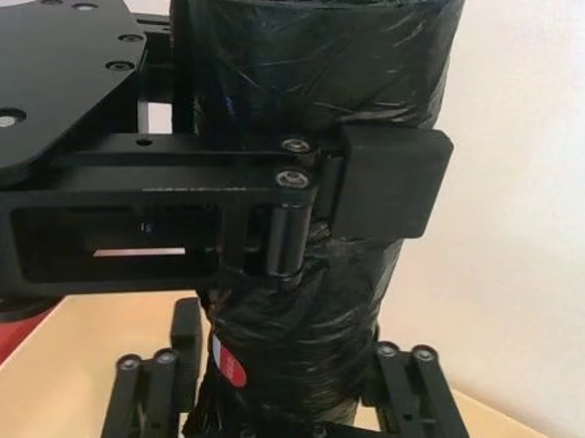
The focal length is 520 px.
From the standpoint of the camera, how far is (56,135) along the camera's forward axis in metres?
0.069

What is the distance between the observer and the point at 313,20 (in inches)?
3.02

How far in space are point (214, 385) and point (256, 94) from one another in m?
0.085

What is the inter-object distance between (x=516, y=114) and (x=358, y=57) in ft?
0.567

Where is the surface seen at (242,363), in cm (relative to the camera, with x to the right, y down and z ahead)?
(-1.2, 3.4, 12.2)

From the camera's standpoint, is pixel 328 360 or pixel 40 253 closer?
pixel 40 253

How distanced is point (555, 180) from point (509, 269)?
0.056m

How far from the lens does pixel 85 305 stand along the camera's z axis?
305mm

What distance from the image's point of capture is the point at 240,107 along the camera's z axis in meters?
0.088

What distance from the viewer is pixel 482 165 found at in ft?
0.813

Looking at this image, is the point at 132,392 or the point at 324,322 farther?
the point at 132,392

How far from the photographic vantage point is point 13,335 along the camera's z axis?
27.4 centimetres

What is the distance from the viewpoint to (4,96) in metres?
0.075

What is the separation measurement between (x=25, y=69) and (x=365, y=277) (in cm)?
7.5

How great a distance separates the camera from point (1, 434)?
0.257 m

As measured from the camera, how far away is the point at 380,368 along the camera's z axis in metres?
0.145

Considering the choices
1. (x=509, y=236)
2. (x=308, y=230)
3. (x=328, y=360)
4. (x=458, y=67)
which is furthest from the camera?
(x=509, y=236)

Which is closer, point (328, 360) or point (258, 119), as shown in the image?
point (258, 119)

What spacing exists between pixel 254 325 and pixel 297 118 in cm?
4.8

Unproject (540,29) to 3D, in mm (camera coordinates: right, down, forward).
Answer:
(98, -75, 210)

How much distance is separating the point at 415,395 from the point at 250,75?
3.90 inches

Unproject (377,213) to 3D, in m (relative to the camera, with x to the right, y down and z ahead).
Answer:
(0.015, -0.001, 0.092)

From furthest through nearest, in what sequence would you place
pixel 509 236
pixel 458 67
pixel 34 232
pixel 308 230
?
pixel 509 236, pixel 458 67, pixel 308 230, pixel 34 232
